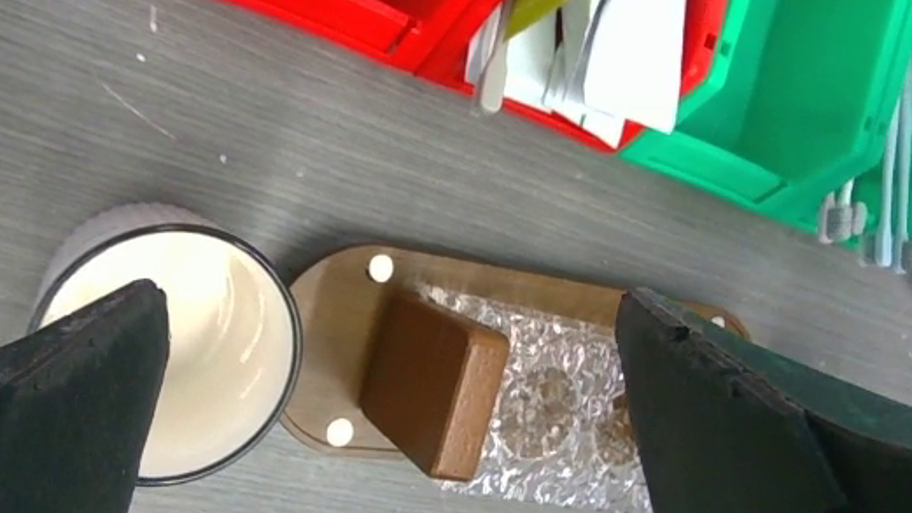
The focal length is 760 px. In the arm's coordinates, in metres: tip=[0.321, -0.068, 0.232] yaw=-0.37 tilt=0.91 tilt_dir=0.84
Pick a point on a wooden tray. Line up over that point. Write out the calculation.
Wooden tray: at (338, 293)
Spot straight below the gripper: (248, 250)
Error right in the picture ≈ 0.058 m
Error up in the picture ≈ -0.028 m
Picture right, in the arm's axes = (cos(yaw), sin(yaw)) = (cos(-0.37), sin(-0.37)) = (0.932, -0.362)
Picture up, in the arm's axes = (-sin(yaw), cos(yaw)) = (0.362, 0.932)
Move = error right × picture right + error up × picture up = 0.058 × (0.932, -0.362) + (-0.028) × (0.362, 0.932) = (0.044, -0.047) m
Goal = tip + move = (0.321, -0.068) + (0.044, -0.047) = (0.365, -0.115) m
Length of the move = √(0.044² + (-0.047)²) = 0.064 m
Already lined up (within 0.02 m)? 0.064 ≥ 0.02, so no
